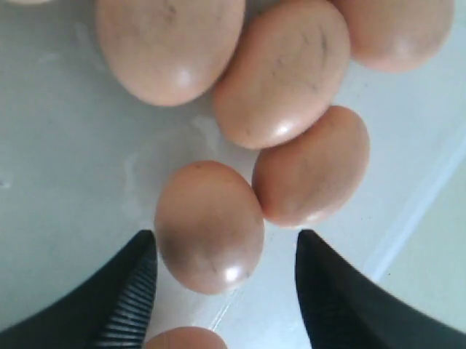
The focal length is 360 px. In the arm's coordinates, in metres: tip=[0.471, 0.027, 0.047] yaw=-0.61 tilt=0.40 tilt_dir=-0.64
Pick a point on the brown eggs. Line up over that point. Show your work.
Brown eggs: pixel (210, 225)
Going straight down, the gripper lands at: (225, 248)
Gap right in the image ≈ -0.004 m
Gap up in the image ≈ 0.008 m
Image right, in the arm's axes = (cos(yaw), sin(yaw)) = (cos(-0.61), sin(-0.61)) = (0.820, -0.573)
Image up, in the arm's axes = (-sin(yaw), cos(yaw)) = (0.573, 0.820)
Move = gap right × image right + gap up × image up = -0.004 × (0.820, -0.573) + 0.008 × (0.573, 0.820) = (0.001, 0.009) m
Target = tip + move = (0.471, 0.027) + (0.001, 0.009) = (0.472, 0.036) m
Length of the move = √(0.001² + 0.009²) = 0.009 m
Lined up before the move (within 0.02 m)? 0.009 < 0.02, so yes
